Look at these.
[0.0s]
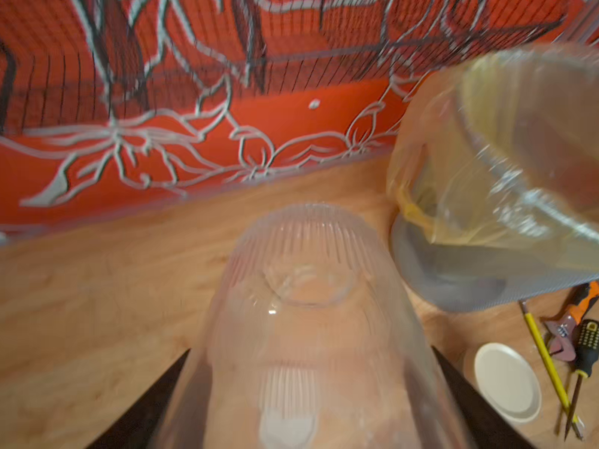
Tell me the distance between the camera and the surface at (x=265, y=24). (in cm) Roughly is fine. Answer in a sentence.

That's 30 cm.

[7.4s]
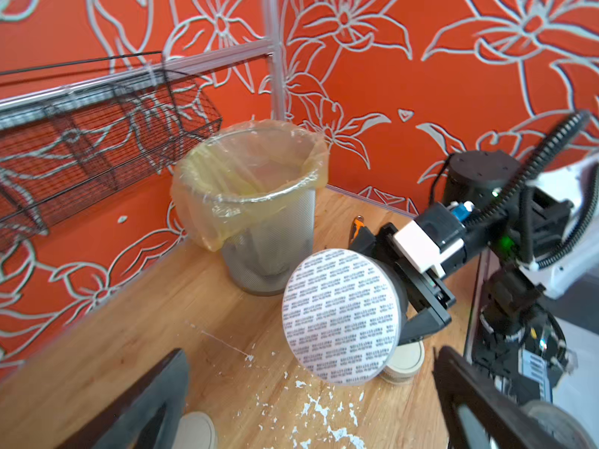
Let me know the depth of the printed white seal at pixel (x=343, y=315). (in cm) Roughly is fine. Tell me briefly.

Roughly 18 cm from the viewpoint.

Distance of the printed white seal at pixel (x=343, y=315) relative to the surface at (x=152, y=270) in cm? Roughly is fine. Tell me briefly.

Close to 64 cm.

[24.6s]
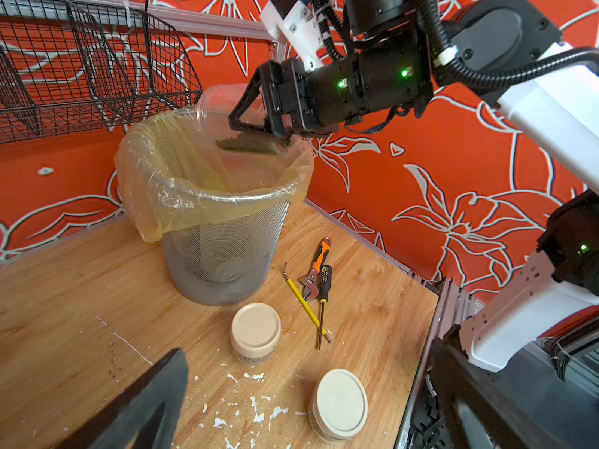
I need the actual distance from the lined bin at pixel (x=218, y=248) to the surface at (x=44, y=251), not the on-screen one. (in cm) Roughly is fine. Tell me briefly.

Around 39 cm.

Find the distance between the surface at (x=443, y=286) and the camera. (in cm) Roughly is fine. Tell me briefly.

73 cm from the camera.

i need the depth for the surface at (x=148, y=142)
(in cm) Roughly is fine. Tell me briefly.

Approximately 38 cm.

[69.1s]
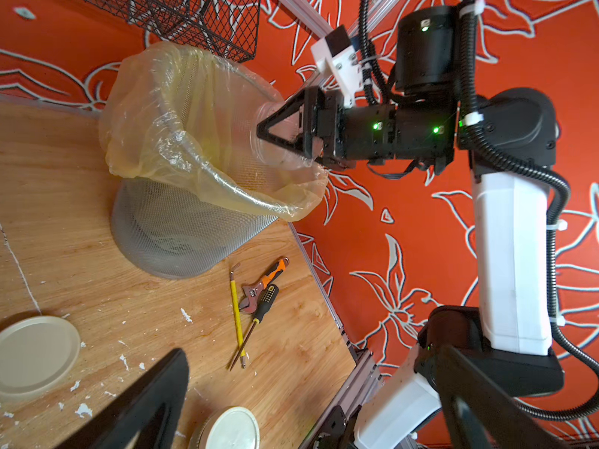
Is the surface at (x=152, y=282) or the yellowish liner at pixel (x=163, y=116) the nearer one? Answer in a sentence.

It's the yellowish liner at pixel (x=163, y=116).

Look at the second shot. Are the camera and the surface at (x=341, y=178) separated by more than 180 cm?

No.

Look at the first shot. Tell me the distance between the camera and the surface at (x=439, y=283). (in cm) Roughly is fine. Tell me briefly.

Around 43 cm.

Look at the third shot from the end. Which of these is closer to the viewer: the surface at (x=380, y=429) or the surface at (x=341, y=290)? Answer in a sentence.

The surface at (x=341, y=290) is closest.

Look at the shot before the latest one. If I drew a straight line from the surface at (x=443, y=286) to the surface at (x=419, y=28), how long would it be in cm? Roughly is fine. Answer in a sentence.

My estimate is 69 cm.

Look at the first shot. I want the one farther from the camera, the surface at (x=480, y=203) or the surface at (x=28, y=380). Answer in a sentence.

The surface at (x=28, y=380) lies farther out.

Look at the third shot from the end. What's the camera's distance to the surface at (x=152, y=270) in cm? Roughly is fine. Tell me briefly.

Roughly 66 cm from the viewpoint.

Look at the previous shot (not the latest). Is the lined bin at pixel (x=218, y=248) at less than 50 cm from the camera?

Yes.

